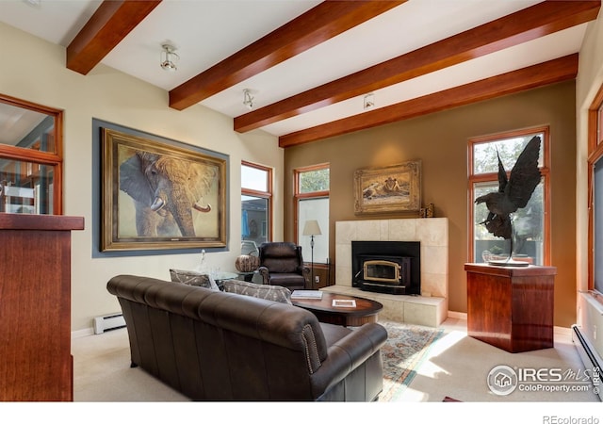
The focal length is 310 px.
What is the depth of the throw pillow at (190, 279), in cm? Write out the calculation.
Edges: (169, 274), (215, 282)
Physical size ≈ 38.0 cm
Apparent size = √((215 - 169)² + (282 - 274)²) = 47 px
Distance from the camera = focal length · physical size / apparent size = 310 · 38.0 / 47 = 250.6 cm
